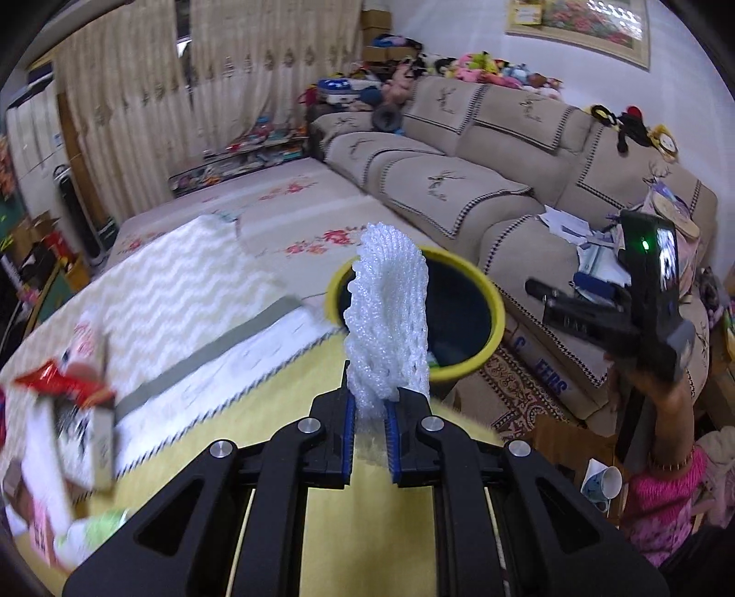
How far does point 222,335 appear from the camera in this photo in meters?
0.256

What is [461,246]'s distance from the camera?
3.549ft

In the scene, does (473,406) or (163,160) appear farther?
(163,160)

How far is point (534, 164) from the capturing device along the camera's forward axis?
1118 mm

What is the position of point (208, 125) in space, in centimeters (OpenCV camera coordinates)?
(-144.5, -164.5, 194.1)

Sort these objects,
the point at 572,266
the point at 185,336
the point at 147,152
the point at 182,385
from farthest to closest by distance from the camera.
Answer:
the point at 147,152 > the point at 572,266 > the point at 185,336 > the point at 182,385

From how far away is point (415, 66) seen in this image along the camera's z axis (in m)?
1.671

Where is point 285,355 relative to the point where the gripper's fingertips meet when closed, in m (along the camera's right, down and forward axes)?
(-0.070, 0.012, 0.113)

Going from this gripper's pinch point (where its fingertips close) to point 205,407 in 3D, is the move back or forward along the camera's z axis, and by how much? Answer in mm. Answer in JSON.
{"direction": "forward", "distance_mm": 71}

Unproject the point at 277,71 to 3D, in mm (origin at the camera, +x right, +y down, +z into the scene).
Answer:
(-789, -2097, 1831)

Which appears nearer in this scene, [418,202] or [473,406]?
[473,406]

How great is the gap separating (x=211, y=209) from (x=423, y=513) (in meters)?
1.950

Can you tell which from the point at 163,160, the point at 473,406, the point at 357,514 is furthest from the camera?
the point at 163,160

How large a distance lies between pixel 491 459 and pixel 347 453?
0.133 ft

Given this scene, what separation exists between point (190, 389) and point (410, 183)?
125.5 centimetres

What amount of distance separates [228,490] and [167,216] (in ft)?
7.231

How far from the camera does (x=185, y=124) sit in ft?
5.929

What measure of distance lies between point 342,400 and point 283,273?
3.580ft

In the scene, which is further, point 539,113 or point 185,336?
point 539,113

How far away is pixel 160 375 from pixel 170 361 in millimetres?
19

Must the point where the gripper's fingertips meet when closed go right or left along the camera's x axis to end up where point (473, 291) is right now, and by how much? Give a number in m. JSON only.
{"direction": "right", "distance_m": 0.162}

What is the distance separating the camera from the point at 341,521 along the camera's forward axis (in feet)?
0.481

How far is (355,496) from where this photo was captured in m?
0.160

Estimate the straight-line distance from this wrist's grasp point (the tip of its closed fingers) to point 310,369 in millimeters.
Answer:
115

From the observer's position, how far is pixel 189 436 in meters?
0.181

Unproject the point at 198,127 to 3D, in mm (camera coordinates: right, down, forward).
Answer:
(-1534, -1614, 1905)

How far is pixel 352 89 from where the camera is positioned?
5.774ft
